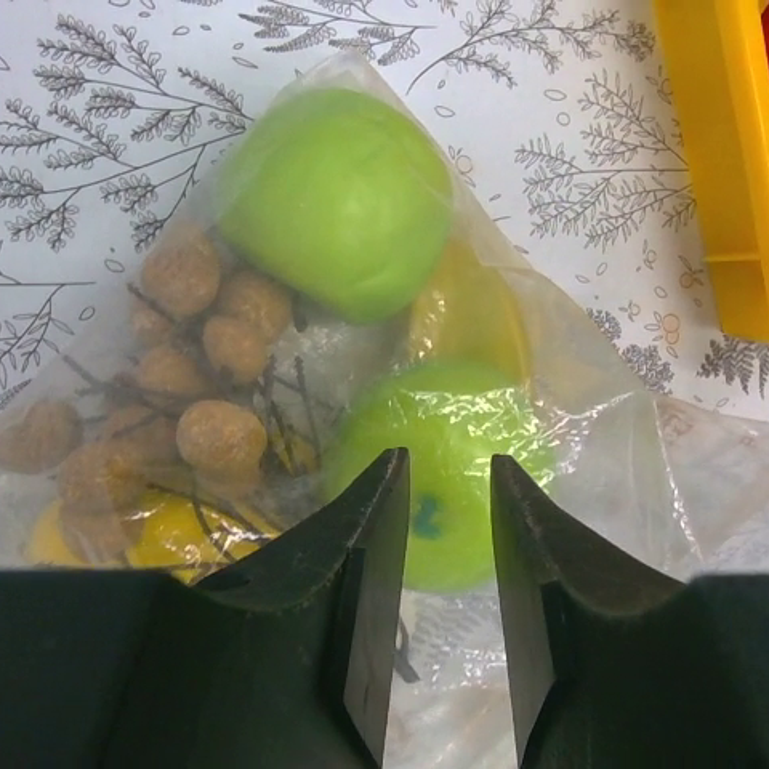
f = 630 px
Width across the green apple at [335, 188], please.
7.1 centimetres
Along the viewing direction, how far away is the green apple at [335, 188]?
19.0 centimetres
